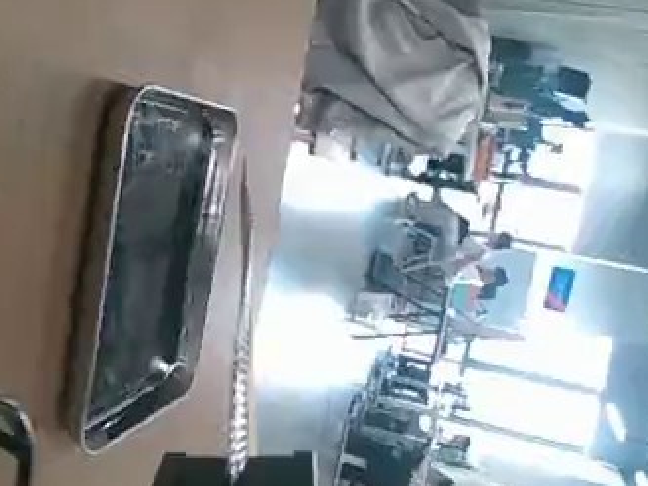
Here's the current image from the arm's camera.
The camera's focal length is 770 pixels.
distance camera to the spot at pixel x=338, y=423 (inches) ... 246.2
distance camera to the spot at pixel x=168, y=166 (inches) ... 23.8
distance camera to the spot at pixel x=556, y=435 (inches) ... 240.1
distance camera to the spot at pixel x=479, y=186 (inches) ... 238.7
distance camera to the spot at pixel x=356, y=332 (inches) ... 247.5
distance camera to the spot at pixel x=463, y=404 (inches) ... 246.8
